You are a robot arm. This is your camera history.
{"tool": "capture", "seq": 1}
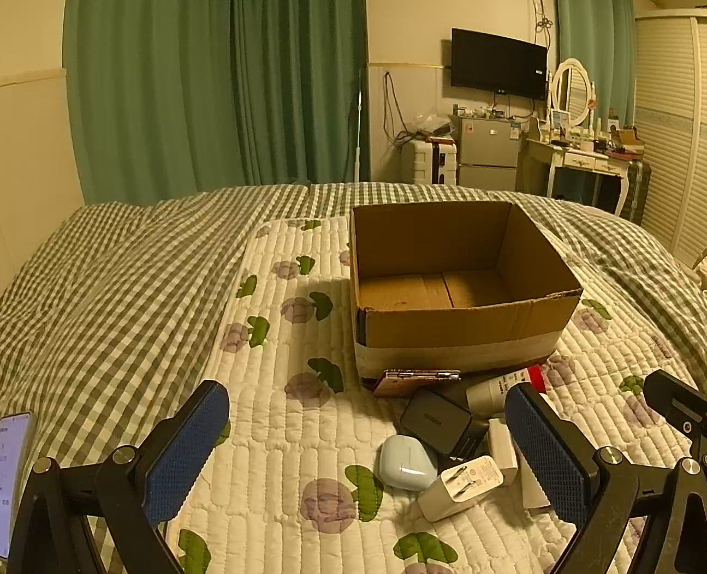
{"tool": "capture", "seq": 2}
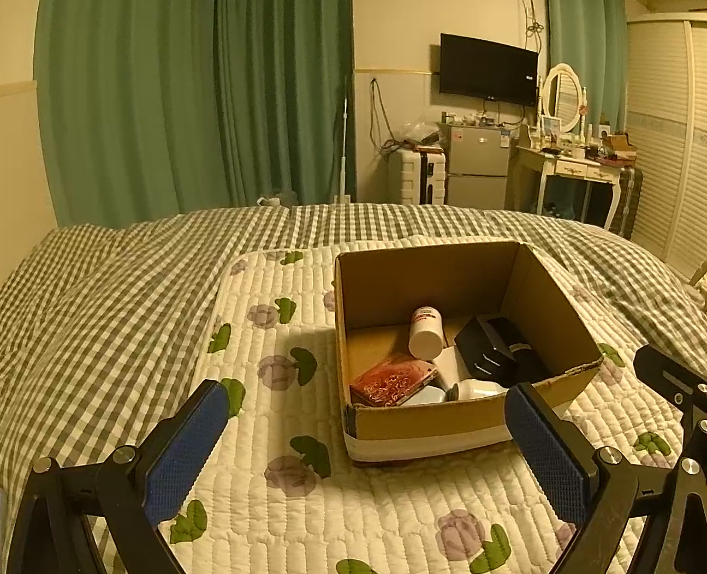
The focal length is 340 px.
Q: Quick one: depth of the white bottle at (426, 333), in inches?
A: ~13.0 in
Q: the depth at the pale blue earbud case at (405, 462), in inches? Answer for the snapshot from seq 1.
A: ~9.5 in
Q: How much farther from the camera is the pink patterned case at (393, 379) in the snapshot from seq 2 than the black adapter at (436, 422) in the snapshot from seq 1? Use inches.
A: 2.0 in
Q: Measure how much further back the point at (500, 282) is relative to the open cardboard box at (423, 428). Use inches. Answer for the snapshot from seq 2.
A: ~6.6 in
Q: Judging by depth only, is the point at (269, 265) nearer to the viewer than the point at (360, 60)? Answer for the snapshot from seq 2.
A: yes
